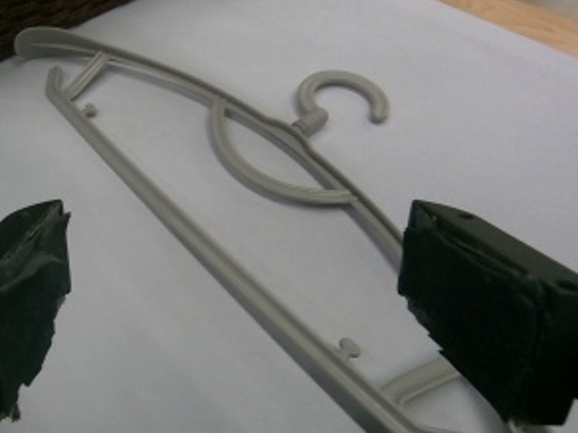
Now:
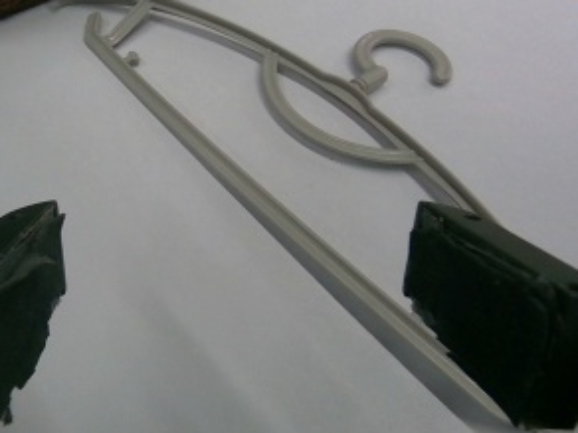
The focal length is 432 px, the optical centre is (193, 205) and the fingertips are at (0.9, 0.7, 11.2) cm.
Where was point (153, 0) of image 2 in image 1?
[109, 53]
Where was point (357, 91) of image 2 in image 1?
[297, 134]
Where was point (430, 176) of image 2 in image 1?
[364, 216]
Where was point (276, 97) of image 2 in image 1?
[222, 143]
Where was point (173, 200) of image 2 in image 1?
[124, 248]
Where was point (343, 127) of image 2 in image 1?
[286, 169]
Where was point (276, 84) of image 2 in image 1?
[223, 129]
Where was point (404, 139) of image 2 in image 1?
[340, 179]
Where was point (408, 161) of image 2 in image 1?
[345, 200]
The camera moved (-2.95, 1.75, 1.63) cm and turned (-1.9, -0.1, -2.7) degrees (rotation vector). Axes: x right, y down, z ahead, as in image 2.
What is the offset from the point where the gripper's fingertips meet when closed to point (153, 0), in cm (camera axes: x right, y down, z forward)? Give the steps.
In image 1: (109, 53)
Lens distortion: small
Without the rotation = (109, 53) rotated by (1.9, 0.1, 2.7) degrees = (116, 33)
Disparity in x = 116 - 153 = -37 px
Pixels from centre = 116 - 193 = -77 px
Depth = (focal length × move right - pixels from centre × move ahead) / disparity = (432 × (-2.95) - (-77) × 1.63) / (-37) = (-1274.4 - (-125.51)) / (-37) = -1148.89 / (-37) = 31.1 cm
Right of the camera = (x - centre x) × depth / focal length = (153 - 193) × 31.1 / 432 = -2.9 cm
Down from the camera = (y - centre y) × depth / focal length = (0 - 205) × 31.1 / 432 = -14.8 cm
From the fingertips = (right, down, depth) - fingertips = (-2.9, -14.8, 31.1) - (0.9, 0.7, 11.2) = (-3.8, -15.5, 19.9) cm
Would the fingertips close on that exact spot? no
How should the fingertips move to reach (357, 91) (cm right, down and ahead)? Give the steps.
In image 1: (297, 134)
Lens distortion: small
Without the rotation = (297, 134) rotated by (1.9, 0.1, 2.7) degrees = (302, 124)
Disparity in x = 302 - 357 = -55 px
Pixels from centre = 302 - 193 = 109 px
Depth = (focal length × move right - pixels from centre × move ahead) / disparity = (432 × (-2.95) - 109 × 1.63) / (-55) = (-1274.4 - 177.67) / (-55) = -1452.07 / (-55) = 26.4 cm
Right of the camera = (x - centre x) × depth / focal length = (357 - 193) × 26.4 / 432 = 10.0 cm
Down from the camera = (y - centre y) × depth / focal length = (91 - 205) × 26.4 / 432 = -7.0 cm
From the fingertips = (right, down, depth) - fingertips = (10.0, -7.0, 26.4) - (0.9, 0.7, 11.2) = (9.1, -7.7, 15.2) cm
Would the fingertips close on that exact spot? no
